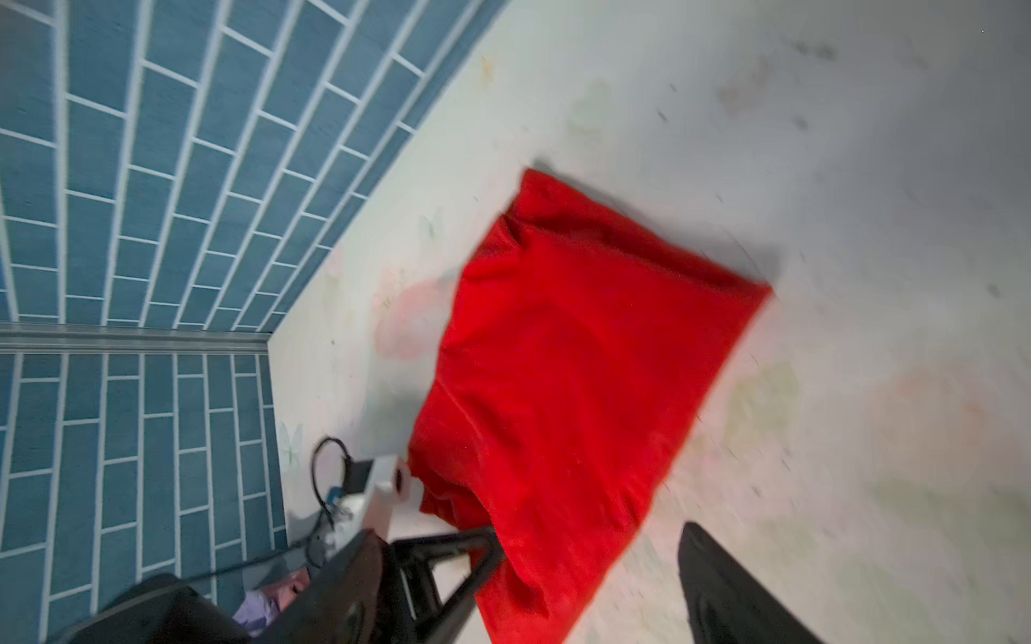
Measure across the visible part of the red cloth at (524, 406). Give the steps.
Physical span ≈ 20.9 cm
Edge pixels: (438, 359), (661, 482)
Apparent span = √((661 - 438)² + (482 - 359)²) = 255 px
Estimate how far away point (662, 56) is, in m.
0.24
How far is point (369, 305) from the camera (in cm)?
46.7
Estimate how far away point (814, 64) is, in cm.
18.7
